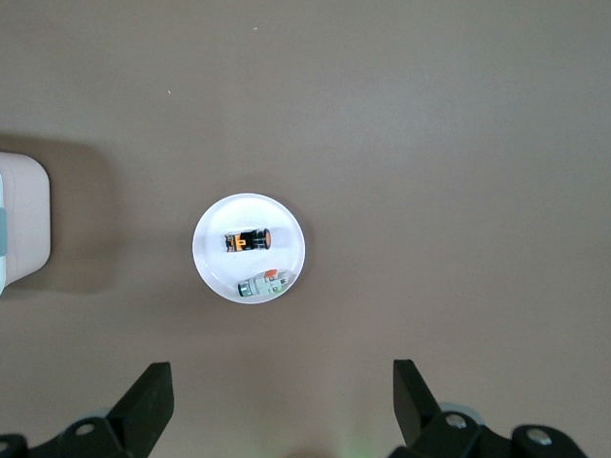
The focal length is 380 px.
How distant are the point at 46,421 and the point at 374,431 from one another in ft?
2.00

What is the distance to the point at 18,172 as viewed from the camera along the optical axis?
0.54m

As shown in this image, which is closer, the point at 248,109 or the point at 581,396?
the point at 248,109

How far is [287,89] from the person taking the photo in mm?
591

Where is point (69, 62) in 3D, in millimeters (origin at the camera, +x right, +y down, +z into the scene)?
(-374, -263, 592)

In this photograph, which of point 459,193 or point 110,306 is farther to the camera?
point 110,306

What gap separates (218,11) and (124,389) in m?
0.67

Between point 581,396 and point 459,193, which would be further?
point 581,396

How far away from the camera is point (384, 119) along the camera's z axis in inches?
23.43

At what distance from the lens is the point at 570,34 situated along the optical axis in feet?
1.86

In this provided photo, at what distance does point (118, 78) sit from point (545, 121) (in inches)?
26.82

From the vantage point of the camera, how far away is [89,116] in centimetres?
60.4

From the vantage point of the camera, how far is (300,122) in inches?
23.59

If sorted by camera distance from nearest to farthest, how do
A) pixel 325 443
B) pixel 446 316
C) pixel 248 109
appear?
1. pixel 248 109
2. pixel 446 316
3. pixel 325 443

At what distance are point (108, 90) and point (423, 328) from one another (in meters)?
0.65

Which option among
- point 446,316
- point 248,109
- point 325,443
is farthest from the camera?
point 325,443

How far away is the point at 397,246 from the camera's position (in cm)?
62.7

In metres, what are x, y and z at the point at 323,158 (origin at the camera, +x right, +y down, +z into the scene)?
(0.030, -0.113, 0.608)

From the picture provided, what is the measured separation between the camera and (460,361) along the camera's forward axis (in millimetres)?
658

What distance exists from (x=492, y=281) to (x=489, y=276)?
0.01 m

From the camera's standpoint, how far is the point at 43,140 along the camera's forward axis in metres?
0.61

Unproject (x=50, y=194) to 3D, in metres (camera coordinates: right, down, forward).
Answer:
(-0.426, -0.057, 0.625)

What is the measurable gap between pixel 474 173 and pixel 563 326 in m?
0.31
